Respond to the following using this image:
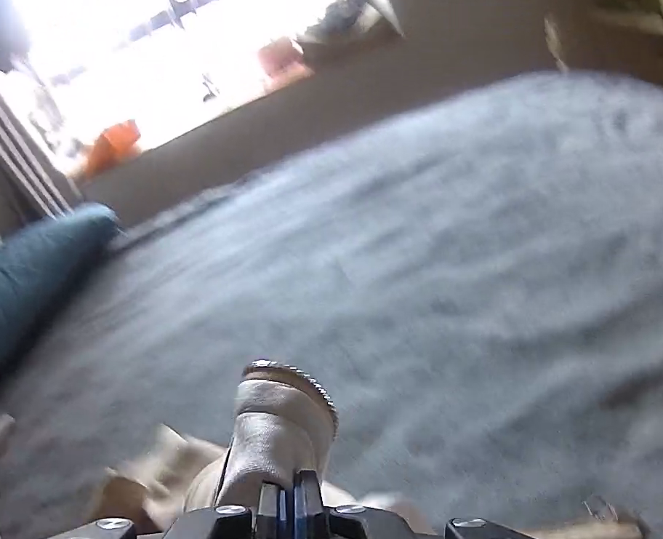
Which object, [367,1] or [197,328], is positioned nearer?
[197,328]

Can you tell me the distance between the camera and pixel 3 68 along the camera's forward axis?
1.942 metres

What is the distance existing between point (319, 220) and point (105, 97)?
2.027m

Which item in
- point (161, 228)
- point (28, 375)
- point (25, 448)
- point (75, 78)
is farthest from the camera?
point (75, 78)

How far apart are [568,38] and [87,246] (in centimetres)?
137.2

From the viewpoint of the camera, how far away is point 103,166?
2060mm

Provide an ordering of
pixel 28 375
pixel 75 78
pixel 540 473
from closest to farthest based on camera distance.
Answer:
pixel 540 473
pixel 28 375
pixel 75 78

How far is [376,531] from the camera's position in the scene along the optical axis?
0.289 feet

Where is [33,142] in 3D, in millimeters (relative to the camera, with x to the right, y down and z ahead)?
(-1140, -539, 1860)

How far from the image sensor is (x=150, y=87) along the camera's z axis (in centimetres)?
248.5

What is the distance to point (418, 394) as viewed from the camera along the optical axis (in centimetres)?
50.4

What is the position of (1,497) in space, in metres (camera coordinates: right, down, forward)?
(-0.473, 0.311, 0.623)

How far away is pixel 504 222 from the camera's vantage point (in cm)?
70.9

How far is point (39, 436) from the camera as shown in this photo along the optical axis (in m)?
0.717

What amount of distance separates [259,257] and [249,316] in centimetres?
18.6

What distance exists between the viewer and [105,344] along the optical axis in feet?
2.912

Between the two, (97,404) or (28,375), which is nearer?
(97,404)

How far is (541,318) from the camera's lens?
0.520 metres

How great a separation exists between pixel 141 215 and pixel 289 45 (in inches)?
37.92

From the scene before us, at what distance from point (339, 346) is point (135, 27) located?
7.747ft

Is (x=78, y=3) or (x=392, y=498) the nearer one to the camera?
(x=392, y=498)

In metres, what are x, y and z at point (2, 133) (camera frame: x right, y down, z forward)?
(-1.220, -0.566, 1.753)

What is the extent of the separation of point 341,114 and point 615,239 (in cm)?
148.7
